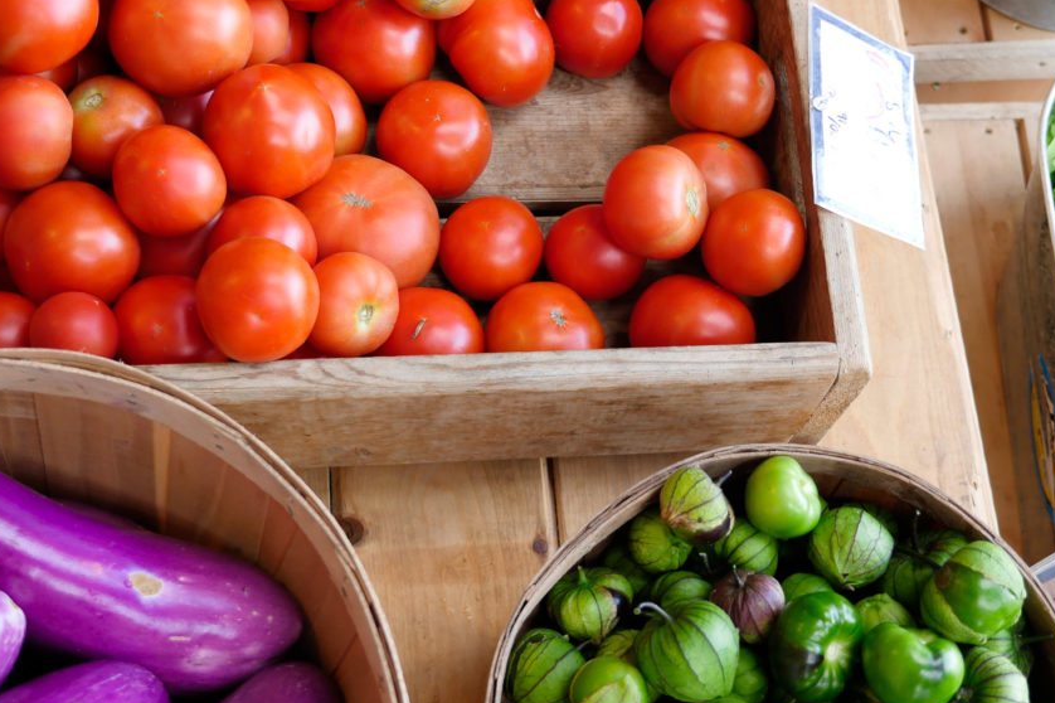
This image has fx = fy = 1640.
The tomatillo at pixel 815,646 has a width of 5.1 centimetres.
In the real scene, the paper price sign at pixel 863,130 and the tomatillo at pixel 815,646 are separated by 32.1 centimetres, point to point.
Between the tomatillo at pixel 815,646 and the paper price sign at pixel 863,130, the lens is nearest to the tomatillo.
